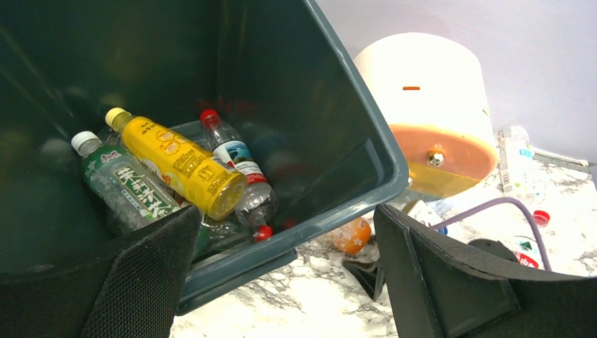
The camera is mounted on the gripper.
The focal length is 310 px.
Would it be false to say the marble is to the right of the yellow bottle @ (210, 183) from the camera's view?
no
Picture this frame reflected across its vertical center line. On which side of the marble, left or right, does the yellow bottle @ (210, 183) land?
right
